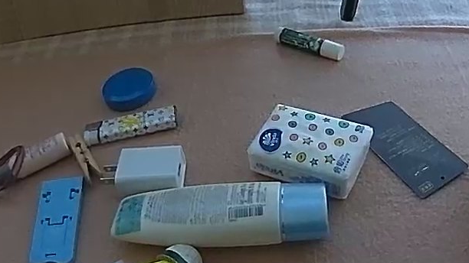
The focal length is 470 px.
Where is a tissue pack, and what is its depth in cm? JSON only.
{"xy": [312, 148], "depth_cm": 32.4}
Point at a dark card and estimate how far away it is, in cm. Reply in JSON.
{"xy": [415, 147], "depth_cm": 35.7}
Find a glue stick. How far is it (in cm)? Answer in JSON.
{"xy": [312, 43], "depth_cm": 43.7}
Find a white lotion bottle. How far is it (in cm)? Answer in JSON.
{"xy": [220, 213], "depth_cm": 29.2}
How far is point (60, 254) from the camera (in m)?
0.30
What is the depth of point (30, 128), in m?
0.40
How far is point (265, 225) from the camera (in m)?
0.29
